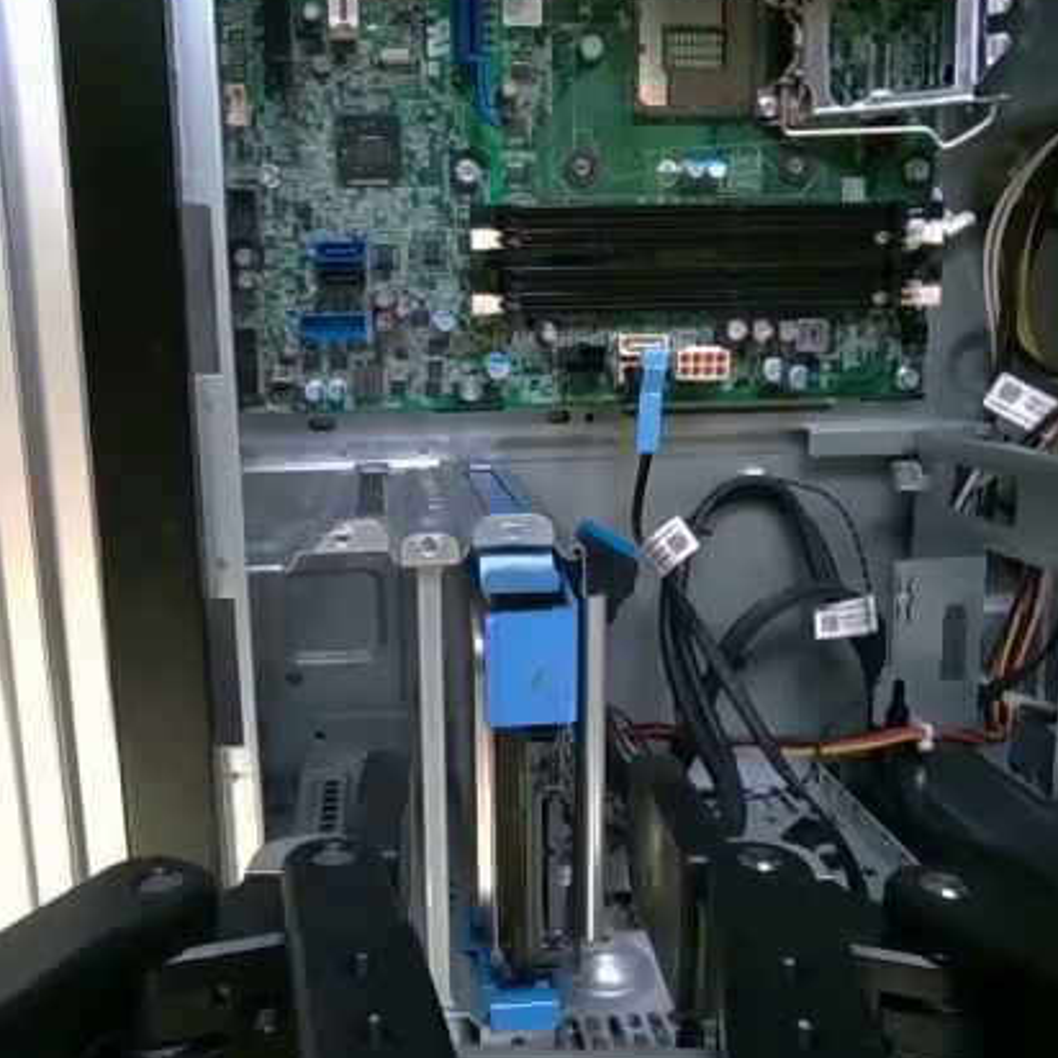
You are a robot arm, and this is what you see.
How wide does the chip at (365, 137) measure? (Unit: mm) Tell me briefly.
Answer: That'd be about 21 millimetres.
